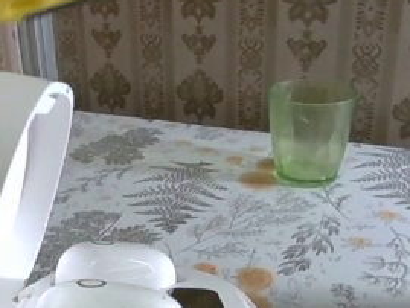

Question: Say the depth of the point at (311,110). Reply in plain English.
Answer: Maybe 57.3 cm.

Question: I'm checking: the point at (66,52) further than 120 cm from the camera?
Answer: no

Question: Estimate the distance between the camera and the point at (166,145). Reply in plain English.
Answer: About 71.3 cm.

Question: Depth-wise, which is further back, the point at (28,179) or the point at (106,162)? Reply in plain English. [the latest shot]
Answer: The point at (106,162), it's more distant.

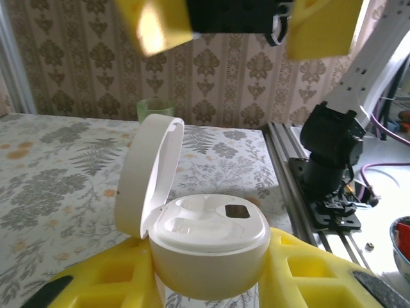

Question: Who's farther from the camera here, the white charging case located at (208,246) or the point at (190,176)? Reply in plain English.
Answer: The point at (190,176), it's more distant.

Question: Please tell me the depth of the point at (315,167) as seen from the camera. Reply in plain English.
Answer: Depth: 42.3 cm.

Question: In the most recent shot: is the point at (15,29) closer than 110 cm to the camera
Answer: yes

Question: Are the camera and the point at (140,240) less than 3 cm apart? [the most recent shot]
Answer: no

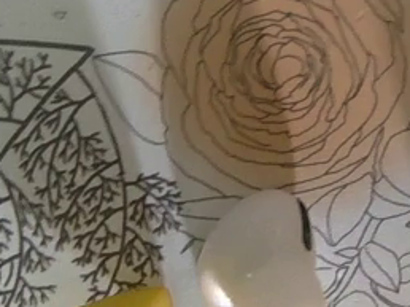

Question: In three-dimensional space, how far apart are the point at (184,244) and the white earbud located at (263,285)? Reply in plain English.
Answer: Estimated: 1.6 cm.

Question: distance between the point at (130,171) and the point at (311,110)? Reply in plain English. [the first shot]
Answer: 20.4 cm

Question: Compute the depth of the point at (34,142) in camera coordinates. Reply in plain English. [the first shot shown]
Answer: Maybe 10.2 cm.

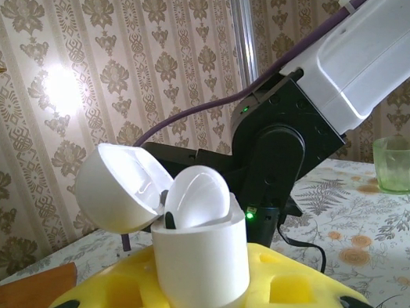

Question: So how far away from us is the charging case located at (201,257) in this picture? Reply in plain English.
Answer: Somewhere near 6.1 cm.

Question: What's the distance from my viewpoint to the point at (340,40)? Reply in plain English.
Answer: Estimated at 18.9 cm.

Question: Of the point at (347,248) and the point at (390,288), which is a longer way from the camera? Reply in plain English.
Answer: The farther one is the point at (347,248).

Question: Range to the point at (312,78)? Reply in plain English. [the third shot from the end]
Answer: About 66.1 cm.

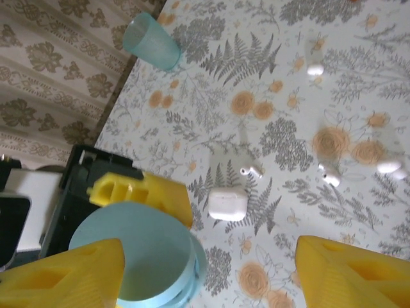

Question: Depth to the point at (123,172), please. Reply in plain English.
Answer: It's roughly 14.8 cm from the lens.

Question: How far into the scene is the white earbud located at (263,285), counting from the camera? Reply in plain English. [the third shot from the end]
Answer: It's about 8.8 cm away.

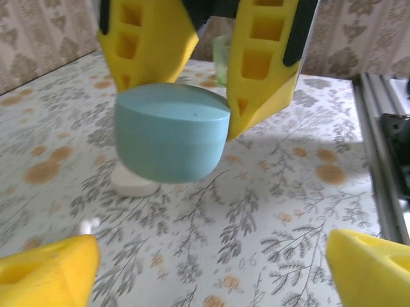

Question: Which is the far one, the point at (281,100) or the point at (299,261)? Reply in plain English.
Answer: The point at (299,261) is farther.

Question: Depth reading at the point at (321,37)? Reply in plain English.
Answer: About 59.1 cm from the camera.

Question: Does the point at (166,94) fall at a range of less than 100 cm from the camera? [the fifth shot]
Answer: yes

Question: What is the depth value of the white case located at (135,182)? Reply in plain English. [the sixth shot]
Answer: Close to 29.8 cm.

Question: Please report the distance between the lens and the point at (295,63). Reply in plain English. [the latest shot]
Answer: It's roughly 8.4 cm from the lens.

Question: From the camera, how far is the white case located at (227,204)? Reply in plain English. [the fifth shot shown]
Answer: Close to 34.0 cm.

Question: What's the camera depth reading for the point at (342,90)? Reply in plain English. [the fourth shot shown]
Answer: Roughly 19.2 cm from the viewpoint.

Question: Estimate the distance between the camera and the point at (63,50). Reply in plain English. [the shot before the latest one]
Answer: Around 57.9 cm.

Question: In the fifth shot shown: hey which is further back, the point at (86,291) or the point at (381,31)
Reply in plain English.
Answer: It would be the point at (381,31).

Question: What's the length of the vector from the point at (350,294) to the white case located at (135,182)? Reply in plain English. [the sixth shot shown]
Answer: 25.8 cm or so.

